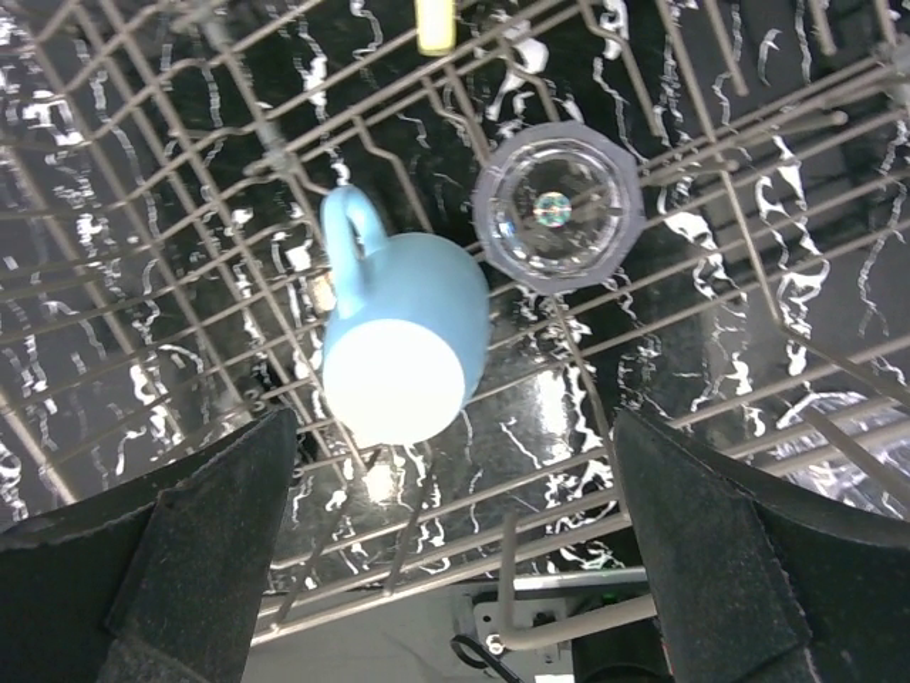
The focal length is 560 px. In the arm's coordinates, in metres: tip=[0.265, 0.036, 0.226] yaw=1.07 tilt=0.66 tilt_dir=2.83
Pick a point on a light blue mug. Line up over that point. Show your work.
Light blue mug: pixel (408, 320)
Spot straight below the gripper: (495, 328)
Gap right in the picture ≈ -0.029 m
Gap up in the picture ≈ 0.014 m
Picture right, in the arm's axes = (cos(yaw), sin(yaw)) = (cos(1.07), sin(1.07)) = (0.480, 0.877)
Picture up, in the arm's axes = (-sin(yaw), cos(yaw)) = (-0.877, 0.480)
Move = gap right × picture right + gap up × picture up = -0.029 × (0.480, 0.877) + 0.014 × (-0.877, 0.480) = (-0.026, -0.019) m
Target = tip + move = (0.265, 0.036) + (-0.026, -0.019) = (0.239, 0.017) m
Length of the move = √((-0.026)² + (-0.019)²) = 0.032 m
Lined up before the move (within 0.02 m)? 0.032 ≥ 0.02, so no
